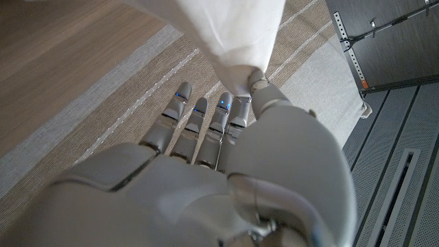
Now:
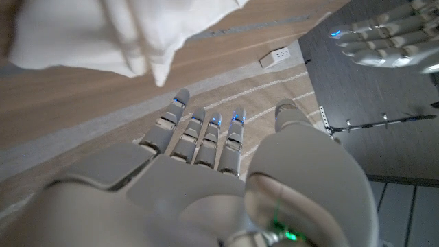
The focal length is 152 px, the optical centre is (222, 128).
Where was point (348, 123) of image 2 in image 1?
[373, 24]
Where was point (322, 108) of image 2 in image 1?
[337, 14]
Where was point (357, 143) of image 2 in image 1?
[384, 48]
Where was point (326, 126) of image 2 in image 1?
[344, 38]
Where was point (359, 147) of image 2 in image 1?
[386, 52]
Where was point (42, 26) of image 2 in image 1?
out of view
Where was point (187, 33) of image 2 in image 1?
out of view
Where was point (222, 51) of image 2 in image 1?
out of view
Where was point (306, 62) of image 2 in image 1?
out of view
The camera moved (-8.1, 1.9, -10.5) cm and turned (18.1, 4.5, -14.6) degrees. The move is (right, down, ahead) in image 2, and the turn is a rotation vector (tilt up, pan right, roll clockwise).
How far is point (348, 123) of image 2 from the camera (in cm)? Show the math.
Match in image 1: (373, 24)
Lens distortion: small, but non-square pixels can throw off triangulation
Depth ≈ 168.3 cm
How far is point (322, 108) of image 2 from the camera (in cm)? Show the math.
Match in image 1: (337, 14)
Lens distortion: small, but non-square pixels can throw off triangulation
Depth ≈ 183.3 cm
